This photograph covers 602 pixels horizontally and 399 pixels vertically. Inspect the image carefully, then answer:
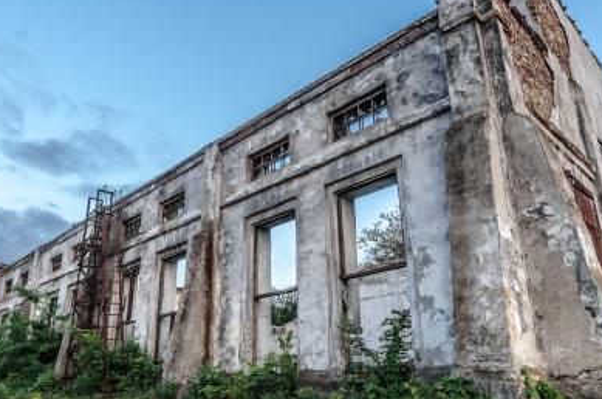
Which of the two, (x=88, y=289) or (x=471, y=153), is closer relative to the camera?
(x=471, y=153)

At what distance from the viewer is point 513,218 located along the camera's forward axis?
6751mm

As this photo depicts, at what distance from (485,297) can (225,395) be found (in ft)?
16.0

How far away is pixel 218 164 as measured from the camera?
37.7 feet

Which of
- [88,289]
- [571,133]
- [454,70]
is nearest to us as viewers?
[454,70]

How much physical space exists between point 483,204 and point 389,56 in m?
3.59

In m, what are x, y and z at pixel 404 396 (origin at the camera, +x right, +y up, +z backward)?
(1.38, -2.64, -6.24)

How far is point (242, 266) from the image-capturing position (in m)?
10.0

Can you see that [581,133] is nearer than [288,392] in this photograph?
No

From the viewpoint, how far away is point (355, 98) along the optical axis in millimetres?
9067

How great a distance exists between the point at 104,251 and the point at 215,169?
18.6 ft

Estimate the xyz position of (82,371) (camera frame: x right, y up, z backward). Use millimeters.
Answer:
(-5476, -4338, -11659)

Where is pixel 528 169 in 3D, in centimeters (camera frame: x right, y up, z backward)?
(328, 43, -687)

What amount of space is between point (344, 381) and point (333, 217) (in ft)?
9.37

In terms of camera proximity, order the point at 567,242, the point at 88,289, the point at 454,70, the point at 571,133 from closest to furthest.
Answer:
the point at 567,242
the point at 454,70
the point at 571,133
the point at 88,289

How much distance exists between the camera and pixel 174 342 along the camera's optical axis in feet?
32.7

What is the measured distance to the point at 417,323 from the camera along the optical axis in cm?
692

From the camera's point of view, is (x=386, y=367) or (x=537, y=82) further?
(x=537, y=82)

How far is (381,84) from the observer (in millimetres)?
8718

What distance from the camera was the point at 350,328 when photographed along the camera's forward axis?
26.0 feet

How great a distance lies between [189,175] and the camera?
41.4 ft

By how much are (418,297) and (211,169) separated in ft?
20.6

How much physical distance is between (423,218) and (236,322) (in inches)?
183
